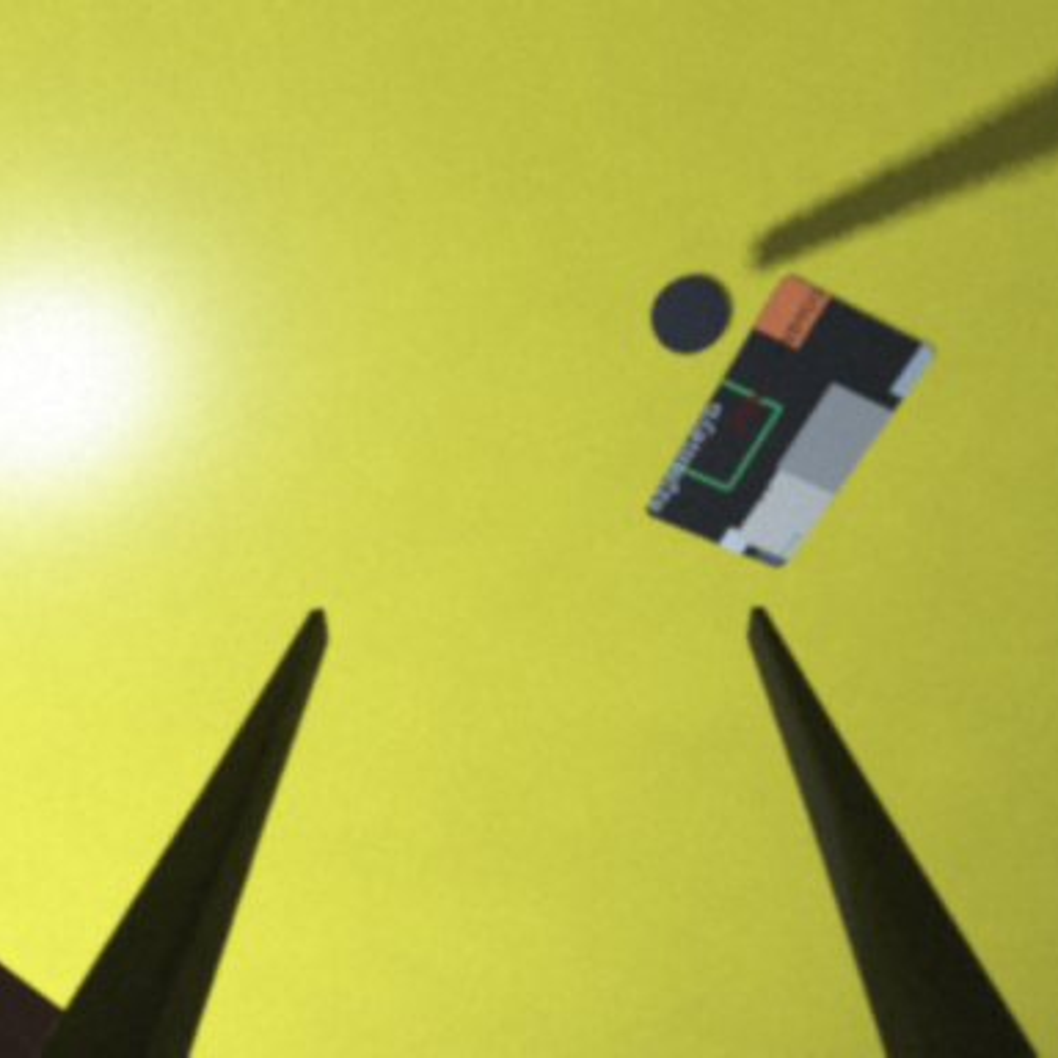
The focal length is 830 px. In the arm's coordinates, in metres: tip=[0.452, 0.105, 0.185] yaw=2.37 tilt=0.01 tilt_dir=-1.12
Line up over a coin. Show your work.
Coin: at (690, 315)
Going straight down, the gripper lands at: (541, 409)
Gap right in the image ≈ 0.044 m
Gap up in the image ≈ 0.030 m
Image right, in the arm's axes = (cos(yaw), sin(yaw)) = (cos(2.37), sin(2.37)) = (-0.717, 0.697)
Image up, in the arm's axes = (-sin(yaw), cos(yaw)) = (-0.697, -0.717)
Move = gap right × image right + gap up × image up = 0.044 × (-0.717, 0.697) + 0.030 × (-0.697, -0.717) = (-0.052, 0.009) m
Goal = tip + move = (0.452, 0.105) + (-0.052, 0.009) = (0.400, 0.114) m
Distance to move = √((-0.052)² + 0.009²) = 0.053 m
Lined up already (within 0.02 m)? 0.053 ≥ 0.02, so no
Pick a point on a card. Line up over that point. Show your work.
Card: at (786, 422)
Going straight down, the gripper lands at: (541, 409)
Gap right in the image ≈ 0.076 m
Gap up in the image ≈ -0.004 m
Image right, in the arm's axes = (cos(yaw), sin(yaw)) = (cos(2.37), sin(2.37)) = (-0.717, 0.697)
Image up, in the arm's axes = (-sin(yaw), cos(yaw)) = (-0.697, -0.717)
Move = gap right × image right + gap up × image up = 0.076 × (-0.717, 0.697) + (-0.004) × (-0.697, -0.717) = (-0.052, 0.056) m
Goal = tip + move = (0.452, 0.105) + (-0.052, 0.056) = (0.400, 0.161) m
Distance to move = √((-0.052)² + 0.056²) = 0.076 m
Lined up already (within 0.02 m)? 0.076 ≥ 0.02, so no
